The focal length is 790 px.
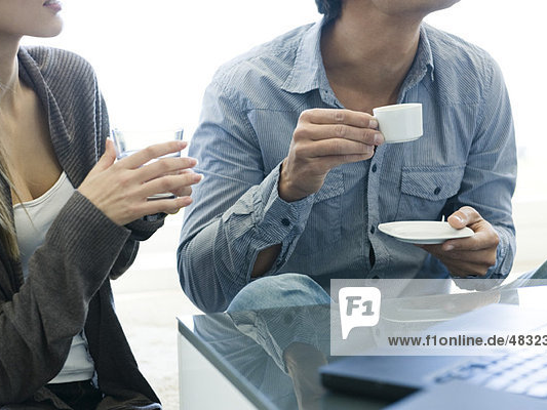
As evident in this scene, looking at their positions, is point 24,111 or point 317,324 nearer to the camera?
point 317,324

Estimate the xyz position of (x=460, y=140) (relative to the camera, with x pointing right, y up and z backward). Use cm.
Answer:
(39, 13, -164)

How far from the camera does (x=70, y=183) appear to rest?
1.27 meters

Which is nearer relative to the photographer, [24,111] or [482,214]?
[24,111]

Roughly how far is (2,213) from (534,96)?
3.46 metres

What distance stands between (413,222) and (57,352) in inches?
23.4

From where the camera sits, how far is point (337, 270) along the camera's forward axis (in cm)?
157

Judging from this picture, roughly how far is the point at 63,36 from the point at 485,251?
2372mm

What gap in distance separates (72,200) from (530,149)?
344cm

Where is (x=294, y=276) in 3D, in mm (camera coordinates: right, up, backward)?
(29, -100, -1115)

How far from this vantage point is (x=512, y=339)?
0.77 metres

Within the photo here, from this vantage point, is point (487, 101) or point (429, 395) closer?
point (429, 395)

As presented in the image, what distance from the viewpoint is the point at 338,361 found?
716 mm

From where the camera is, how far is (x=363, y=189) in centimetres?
158

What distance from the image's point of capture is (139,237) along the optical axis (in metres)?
1.23

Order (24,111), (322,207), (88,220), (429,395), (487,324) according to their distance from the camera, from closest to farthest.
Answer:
(429,395) < (487,324) < (88,220) < (24,111) < (322,207)

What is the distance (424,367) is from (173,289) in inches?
115

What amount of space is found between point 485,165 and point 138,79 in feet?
6.71

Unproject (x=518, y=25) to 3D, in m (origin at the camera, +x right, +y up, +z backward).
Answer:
(1.23, 0.90, -3.98)

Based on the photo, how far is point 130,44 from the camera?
131 inches

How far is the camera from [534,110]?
13.4 feet

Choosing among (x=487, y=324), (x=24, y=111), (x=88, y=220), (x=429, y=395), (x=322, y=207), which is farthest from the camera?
(x=322, y=207)

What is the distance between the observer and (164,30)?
339 centimetres
